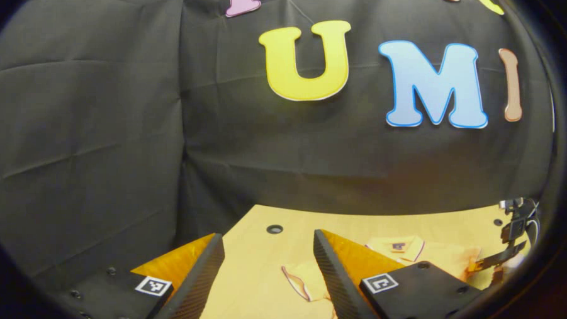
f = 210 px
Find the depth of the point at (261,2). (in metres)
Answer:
0.407 metres
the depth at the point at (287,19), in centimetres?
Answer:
40.6 centimetres
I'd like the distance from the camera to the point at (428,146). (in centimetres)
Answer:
40.0 centimetres
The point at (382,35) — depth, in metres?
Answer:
0.349 metres
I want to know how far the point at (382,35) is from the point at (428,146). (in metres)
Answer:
0.323 metres
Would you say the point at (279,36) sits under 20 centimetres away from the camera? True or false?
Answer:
false
